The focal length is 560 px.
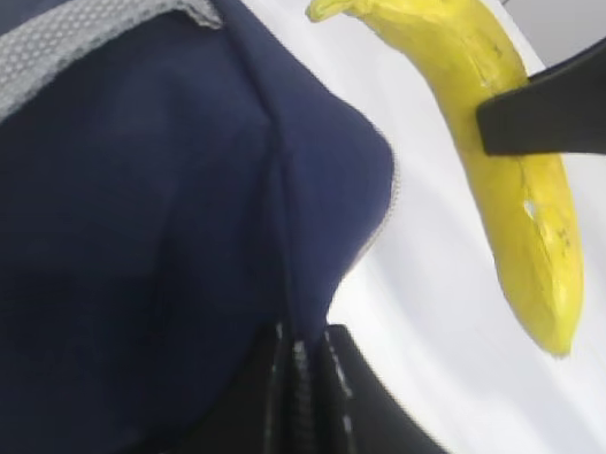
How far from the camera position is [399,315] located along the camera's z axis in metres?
0.437

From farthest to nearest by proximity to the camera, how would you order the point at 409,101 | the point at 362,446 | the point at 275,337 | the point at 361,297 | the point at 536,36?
1. the point at 536,36
2. the point at 409,101
3. the point at 361,297
4. the point at 275,337
5. the point at 362,446

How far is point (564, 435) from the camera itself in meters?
0.474

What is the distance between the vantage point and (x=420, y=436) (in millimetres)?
78

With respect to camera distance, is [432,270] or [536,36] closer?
[432,270]

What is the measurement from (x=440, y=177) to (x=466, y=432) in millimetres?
225

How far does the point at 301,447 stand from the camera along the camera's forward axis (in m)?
0.101

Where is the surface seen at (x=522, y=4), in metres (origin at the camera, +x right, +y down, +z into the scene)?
(0.306, -0.311, 0.796)

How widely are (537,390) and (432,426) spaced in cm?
12.4

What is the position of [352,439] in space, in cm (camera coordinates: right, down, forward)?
(0.7, 2.8, 7.6)

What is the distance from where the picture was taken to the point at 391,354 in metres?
0.418

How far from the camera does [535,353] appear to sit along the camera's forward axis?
19.50 inches

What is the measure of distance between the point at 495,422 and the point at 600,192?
1.162ft

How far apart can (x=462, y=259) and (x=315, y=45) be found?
0.233m

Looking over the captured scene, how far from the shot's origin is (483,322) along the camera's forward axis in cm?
48.0

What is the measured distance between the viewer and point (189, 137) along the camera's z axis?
14.0cm

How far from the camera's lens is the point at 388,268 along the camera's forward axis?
450mm

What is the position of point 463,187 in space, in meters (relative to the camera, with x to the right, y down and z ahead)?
(0.153, -0.037, 0.542)

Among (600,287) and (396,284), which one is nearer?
(396,284)

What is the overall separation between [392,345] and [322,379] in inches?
13.25

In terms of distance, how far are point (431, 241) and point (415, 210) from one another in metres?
0.030

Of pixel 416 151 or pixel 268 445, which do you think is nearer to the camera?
pixel 268 445

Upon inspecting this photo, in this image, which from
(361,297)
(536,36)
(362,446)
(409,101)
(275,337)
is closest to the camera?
(362,446)
